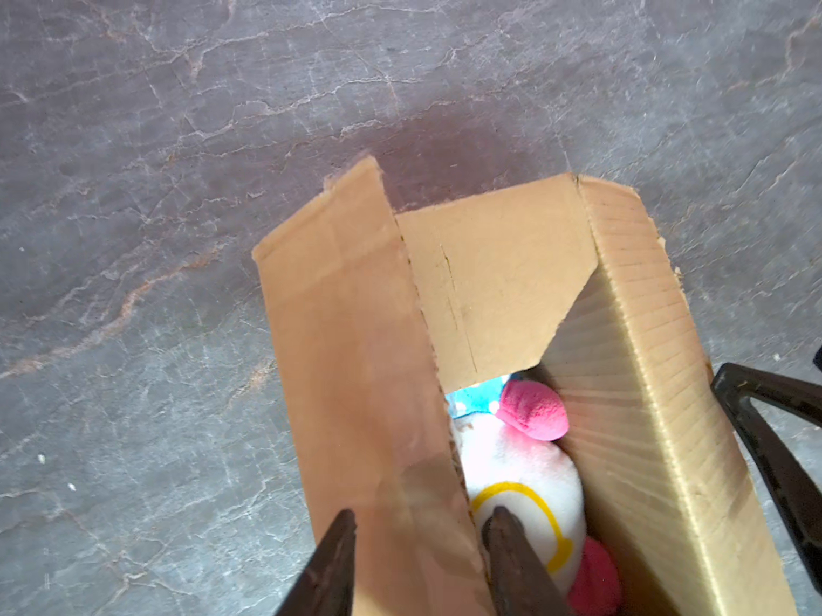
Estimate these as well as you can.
[request] Looking at this image, if the gripper moves 0.2 m forward, will the fingertips stop short of the plush toy located at (521, 475)? (Y/N)
[reply] N
[request] Considering only vertical motion in the image, which direction moves the gripper toward the box located at (460, 275)?
[reply] Up
[request] From the camera's view, is my hand to the right of the plush toy located at (521, 475)? (Y/N)
[reply] N
[request] What camera-frame translation would place the plush toy located at (521, 475) exactly where the box located at (460, 275) is (left/right, up/down, forward/back)?
[reply] Left 0.037 m; up 0.091 m; back 0.052 m
